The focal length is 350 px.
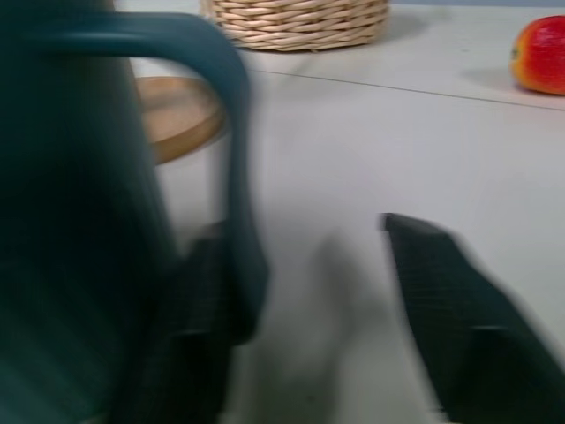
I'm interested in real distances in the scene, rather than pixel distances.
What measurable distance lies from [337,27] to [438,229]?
322mm

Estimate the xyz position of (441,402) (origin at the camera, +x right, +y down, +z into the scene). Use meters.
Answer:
(0.033, 0.039, 0.070)

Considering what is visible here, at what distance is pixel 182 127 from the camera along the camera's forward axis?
0.707 ft

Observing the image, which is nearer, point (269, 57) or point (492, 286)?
point (492, 286)

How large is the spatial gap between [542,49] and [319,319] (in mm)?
239

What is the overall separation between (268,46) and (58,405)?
352 mm

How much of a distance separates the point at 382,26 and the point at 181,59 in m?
0.397

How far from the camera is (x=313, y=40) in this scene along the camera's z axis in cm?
34.6

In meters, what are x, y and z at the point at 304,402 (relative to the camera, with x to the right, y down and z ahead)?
(0.007, 0.052, 0.094)

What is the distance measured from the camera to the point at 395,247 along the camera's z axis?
0.092m

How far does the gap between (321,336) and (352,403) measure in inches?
0.84

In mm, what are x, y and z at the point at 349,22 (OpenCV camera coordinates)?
(72, -190, 347)

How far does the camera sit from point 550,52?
22.2 centimetres

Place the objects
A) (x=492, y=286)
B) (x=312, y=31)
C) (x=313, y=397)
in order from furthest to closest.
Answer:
(x=312, y=31)
(x=313, y=397)
(x=492, y=286)

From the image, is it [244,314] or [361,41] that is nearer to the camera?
[244,314]

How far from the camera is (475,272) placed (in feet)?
0.227

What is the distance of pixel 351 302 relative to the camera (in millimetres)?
119

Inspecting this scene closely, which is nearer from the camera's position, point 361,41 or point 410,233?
point 410,233

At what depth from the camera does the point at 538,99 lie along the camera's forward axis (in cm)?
25.0

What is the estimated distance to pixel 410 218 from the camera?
0.095 m

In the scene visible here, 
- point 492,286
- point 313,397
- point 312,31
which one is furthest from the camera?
point 312,31

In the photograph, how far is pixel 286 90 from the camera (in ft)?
0.938

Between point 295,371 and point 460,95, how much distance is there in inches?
9.78
